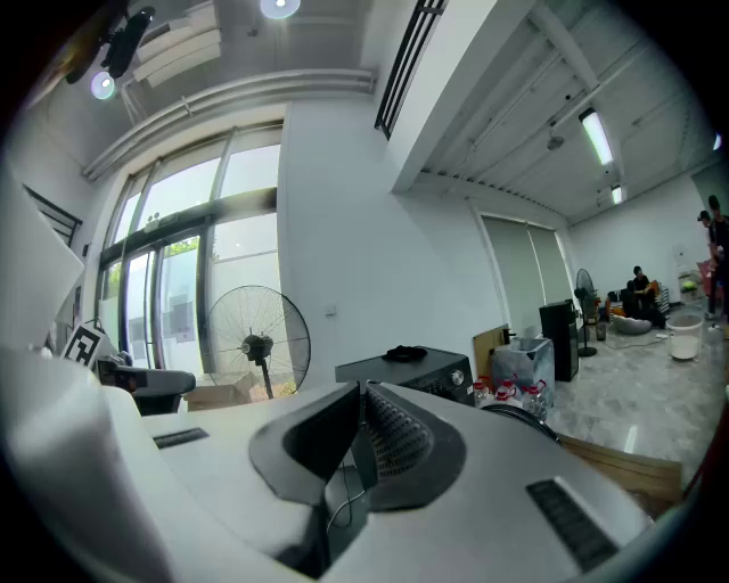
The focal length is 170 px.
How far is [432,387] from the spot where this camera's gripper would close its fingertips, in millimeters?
648

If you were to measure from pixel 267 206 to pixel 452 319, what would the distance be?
7.590ft

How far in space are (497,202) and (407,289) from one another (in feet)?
7.21

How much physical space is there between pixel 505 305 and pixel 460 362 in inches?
66.62

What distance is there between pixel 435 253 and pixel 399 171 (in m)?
0.88

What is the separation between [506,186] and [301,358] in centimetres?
341.5

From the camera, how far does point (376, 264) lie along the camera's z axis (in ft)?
4.92

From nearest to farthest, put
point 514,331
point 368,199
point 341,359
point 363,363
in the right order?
point 363,363 → point 341,359 → point 368,199 → point 514,331

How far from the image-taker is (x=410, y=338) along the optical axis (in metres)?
1.46

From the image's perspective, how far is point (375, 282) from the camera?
1.47 metres

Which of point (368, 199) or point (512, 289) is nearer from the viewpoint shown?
point (368, 199)

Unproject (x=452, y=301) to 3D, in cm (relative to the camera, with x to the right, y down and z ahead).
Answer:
(88.2, 2.6, 161.4)

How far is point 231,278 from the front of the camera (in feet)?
4.96

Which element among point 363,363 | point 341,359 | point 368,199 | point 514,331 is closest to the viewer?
point 363,363

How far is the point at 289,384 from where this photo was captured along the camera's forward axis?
39.60 inches

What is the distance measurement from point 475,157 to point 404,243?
1.40 metres

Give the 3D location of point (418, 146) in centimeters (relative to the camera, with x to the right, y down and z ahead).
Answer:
(43.7, -123.4, 109.3)

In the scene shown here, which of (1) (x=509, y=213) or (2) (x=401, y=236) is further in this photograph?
(1) (x=509, y=213)

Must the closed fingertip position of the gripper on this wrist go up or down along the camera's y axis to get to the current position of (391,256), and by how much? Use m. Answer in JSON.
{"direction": "up", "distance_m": 0.436}

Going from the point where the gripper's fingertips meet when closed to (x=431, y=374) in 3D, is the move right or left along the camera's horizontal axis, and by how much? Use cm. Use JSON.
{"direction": "right", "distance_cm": 27.0}

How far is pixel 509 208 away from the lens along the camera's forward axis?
2173mm

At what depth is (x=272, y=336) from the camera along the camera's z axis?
42.87 inches

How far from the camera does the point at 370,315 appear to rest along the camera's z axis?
1.42 metres

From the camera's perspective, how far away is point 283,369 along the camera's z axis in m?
1.06

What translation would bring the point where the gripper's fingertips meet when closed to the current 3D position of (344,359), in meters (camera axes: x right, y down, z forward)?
(-0.152, 0.430, 1.217)

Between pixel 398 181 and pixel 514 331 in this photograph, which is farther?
pixel 514 331

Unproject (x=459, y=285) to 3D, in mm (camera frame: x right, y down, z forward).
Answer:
(991, -140, 1662)
